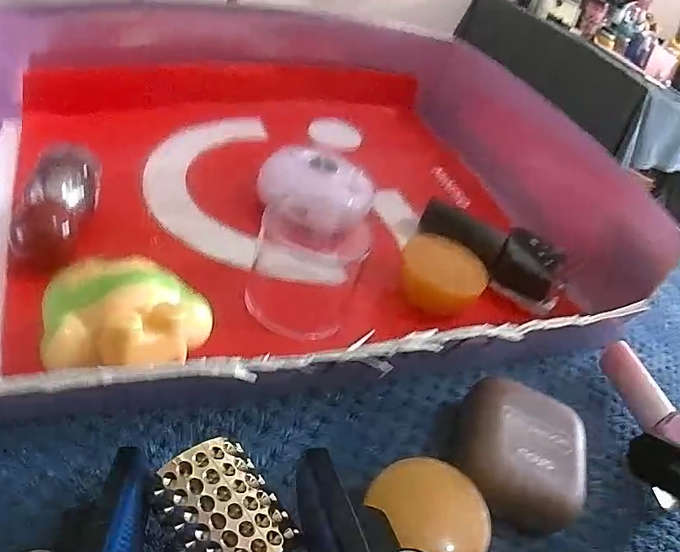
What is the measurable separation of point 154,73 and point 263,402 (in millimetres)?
206

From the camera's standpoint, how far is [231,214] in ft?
0.736

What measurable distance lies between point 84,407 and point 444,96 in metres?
0.315

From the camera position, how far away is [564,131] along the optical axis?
0.875 feet

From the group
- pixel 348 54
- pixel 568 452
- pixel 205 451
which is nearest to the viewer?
pixel 205 451

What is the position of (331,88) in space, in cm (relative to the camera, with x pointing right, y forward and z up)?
(-0.1, 32.4, 12.2)

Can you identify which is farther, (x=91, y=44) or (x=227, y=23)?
(x=227, y=23)

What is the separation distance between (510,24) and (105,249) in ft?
4.773

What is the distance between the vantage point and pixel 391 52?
1.080 ft

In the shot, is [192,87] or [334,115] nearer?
[192,87]

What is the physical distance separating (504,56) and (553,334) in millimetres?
1400

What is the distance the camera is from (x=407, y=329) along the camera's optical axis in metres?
0.201

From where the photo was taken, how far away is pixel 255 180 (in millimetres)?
250

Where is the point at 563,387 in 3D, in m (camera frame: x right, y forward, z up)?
(0.097, 0.205, -0.044)

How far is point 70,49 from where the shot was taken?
244 mm

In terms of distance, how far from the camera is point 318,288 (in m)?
0.181

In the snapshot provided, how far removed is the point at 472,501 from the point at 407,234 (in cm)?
14.3

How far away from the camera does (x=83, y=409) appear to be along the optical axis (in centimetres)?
12.1

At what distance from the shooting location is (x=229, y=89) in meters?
0.294

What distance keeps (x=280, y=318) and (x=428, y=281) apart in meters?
0.060

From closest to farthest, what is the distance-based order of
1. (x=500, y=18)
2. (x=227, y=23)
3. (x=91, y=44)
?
(x=91, y=44)
(x=227, y=23)
(x=500, y=18)

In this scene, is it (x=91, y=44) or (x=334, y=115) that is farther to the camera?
(x=334, y=115)

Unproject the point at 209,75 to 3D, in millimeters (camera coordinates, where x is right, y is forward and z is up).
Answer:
(-71, 283, 119)
